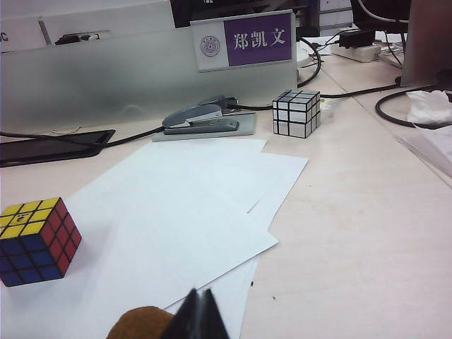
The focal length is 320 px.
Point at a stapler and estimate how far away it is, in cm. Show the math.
Pixel: (205, 118)
Endpoints: (199, 103), (201, 132)
Apparent span = √((201 − 199)² + (132 − 103)²) = 29 px
True span ≈ 5.0 cm
Depth = focal length × true span ÷ apparent span = 320 × 5.0 ÷ 29 = 55.2 cm
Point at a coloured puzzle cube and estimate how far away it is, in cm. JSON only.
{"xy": [39, 236], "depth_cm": 28.7}
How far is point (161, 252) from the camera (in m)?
0.33
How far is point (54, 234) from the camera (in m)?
0.31
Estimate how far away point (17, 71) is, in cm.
62.3
